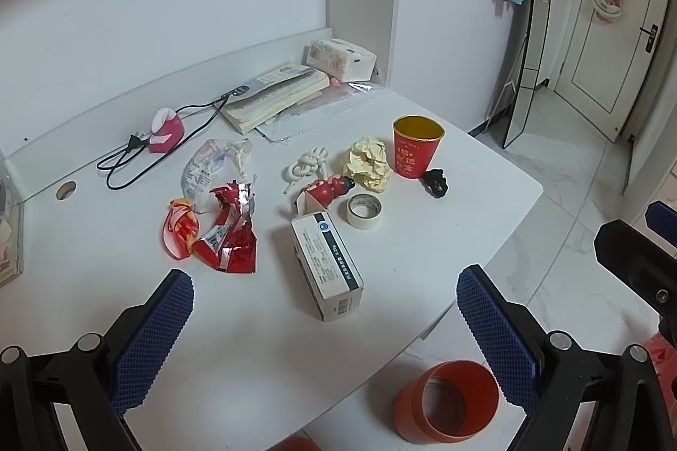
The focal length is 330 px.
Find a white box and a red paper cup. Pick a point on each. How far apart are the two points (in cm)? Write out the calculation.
White box: pixel (328, 265), depth ≈ 31.4 cm
Red paper cup: pixel (417, 146), depth ≈ 44.0 cm
Gap in the image plane ≈ 18.3 cm
Depth gap = 44.0 − 31.4 = 12.6 cm
Distance = √(gap in the image plane² + depth gap²) = √(18.3² + 12.6²) = 22.2 cm
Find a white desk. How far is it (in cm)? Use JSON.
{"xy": [272, 342], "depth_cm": 31.3}
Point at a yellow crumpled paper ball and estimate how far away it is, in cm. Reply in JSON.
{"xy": [369, 164], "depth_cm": 45.6}
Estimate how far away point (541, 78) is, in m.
2.237
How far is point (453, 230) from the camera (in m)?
0.415
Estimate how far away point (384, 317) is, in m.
0.332
